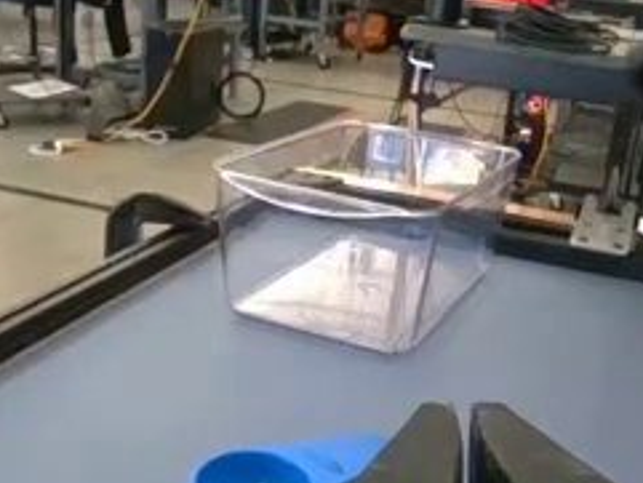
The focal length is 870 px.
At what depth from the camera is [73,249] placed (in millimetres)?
2933

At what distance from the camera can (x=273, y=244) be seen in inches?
21.28

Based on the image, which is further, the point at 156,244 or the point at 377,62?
the point at 377,62

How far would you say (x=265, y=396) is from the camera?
18.76 inches

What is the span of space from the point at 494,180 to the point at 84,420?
1.069 ft

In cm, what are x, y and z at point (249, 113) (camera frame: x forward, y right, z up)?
(450.5, -35.7, 64.9)

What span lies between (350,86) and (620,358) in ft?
14.029

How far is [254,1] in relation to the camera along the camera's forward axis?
4.876 m

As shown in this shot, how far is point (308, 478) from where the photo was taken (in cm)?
37.4

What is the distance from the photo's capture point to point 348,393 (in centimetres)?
48.6

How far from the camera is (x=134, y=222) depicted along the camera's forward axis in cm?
69.4

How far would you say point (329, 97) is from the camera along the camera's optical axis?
4597 mm

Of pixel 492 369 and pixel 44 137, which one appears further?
pixel 44 137

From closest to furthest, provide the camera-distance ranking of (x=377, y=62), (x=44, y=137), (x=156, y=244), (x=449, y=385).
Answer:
(x=449, y=385) < (x=156, y=244) < (x=44, y=137) < (x=377, y=62)

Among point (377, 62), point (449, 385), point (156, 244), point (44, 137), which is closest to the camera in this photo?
point (449, 385)

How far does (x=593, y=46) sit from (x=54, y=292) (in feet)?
2.623

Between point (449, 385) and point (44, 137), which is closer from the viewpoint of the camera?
point (449, 385)

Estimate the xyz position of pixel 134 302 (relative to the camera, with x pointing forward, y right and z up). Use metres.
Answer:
(0.581, -0.122, -0.041)

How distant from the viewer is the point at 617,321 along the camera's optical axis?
0.614 m

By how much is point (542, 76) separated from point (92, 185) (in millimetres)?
2749

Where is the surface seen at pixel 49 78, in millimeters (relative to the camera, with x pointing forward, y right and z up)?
(4533, -1366, 818)

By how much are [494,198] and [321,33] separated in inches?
171.42

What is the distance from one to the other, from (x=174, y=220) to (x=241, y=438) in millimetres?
289
